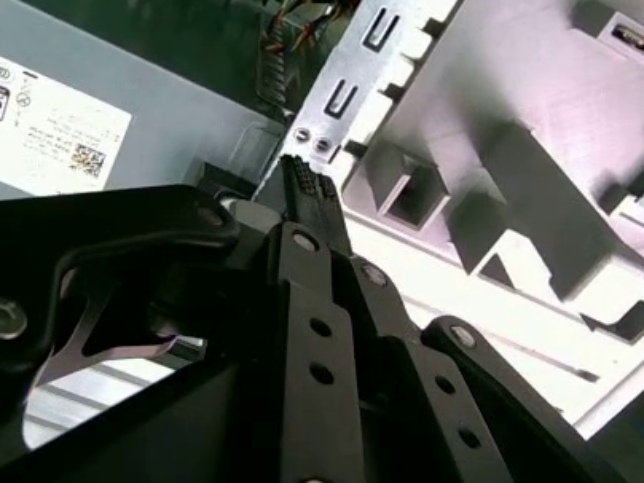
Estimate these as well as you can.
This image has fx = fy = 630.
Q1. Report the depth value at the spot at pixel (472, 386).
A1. About 0.114 m.

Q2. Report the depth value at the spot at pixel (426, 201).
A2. About 0.361 m.

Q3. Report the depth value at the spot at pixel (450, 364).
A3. About 0.105 m.

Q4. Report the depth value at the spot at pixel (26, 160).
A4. About 0.201 m.

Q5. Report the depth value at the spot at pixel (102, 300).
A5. About 0.102 m.

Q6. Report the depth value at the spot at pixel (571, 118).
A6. About 0.373 m.

